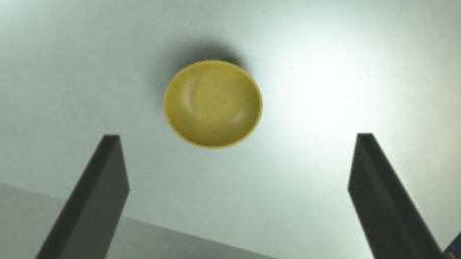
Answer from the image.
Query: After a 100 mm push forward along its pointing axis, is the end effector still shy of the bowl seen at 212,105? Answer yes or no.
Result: Yes.
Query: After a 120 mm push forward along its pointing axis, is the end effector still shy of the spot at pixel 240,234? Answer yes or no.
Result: Yes.
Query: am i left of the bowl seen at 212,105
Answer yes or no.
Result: No.
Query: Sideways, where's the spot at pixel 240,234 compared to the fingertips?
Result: Right: 7 mm.
